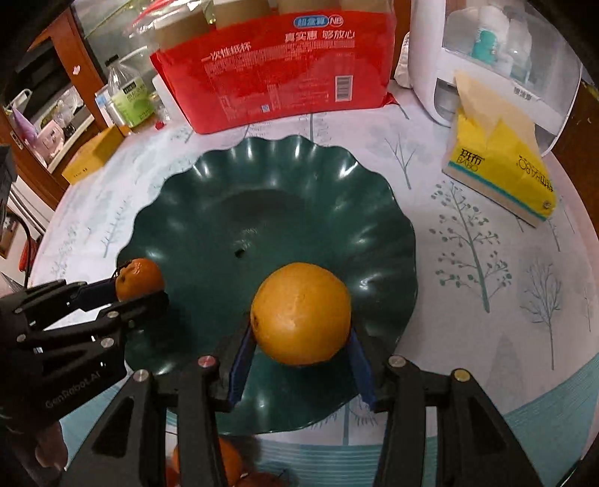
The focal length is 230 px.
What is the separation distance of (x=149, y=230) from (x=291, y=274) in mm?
161

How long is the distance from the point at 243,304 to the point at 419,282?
0.413ft

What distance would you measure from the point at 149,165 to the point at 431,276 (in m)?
0.37

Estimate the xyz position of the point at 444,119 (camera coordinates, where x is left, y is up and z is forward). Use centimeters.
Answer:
(-19.0, 18.2, 21.5)

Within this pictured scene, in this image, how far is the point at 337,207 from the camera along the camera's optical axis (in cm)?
17.3

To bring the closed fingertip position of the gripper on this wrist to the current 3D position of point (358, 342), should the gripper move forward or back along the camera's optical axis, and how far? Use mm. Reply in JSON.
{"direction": "back", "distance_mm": 41}

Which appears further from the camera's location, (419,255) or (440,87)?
(440,87)

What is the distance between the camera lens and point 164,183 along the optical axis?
19.1cm

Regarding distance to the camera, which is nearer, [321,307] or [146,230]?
[321,307]

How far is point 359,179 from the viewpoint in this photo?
6.63 inches

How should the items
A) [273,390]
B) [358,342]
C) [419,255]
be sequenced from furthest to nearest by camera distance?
1. [419,255]
2. [273,390]
3. [358,342]

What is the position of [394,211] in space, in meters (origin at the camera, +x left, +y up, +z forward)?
(-0.066, 0.033, 0.150)

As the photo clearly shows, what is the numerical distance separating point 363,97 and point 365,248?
0.22 meters

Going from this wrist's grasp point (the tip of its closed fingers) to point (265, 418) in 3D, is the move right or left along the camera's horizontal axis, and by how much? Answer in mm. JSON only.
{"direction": "left", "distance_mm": 21}

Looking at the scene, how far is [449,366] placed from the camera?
0.391 ft

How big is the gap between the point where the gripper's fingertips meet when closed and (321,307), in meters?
0.04

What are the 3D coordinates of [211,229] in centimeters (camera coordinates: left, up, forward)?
(7.6, 2.4, 18.3)

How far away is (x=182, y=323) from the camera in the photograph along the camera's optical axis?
151 mm

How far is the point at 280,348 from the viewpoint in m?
0.09

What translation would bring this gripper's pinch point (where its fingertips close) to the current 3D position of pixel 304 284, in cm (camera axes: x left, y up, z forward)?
(-0.1, 2.5, -3.0)

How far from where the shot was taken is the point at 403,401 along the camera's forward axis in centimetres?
5.5

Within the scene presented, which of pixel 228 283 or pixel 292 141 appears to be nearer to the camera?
pixel 228 283

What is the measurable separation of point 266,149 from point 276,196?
0.05 metres

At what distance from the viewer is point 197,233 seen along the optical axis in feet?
0.60

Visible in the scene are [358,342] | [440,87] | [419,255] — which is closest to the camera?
[358,342]

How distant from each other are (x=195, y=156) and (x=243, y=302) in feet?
0.68

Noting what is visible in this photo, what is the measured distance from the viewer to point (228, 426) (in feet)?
0.33
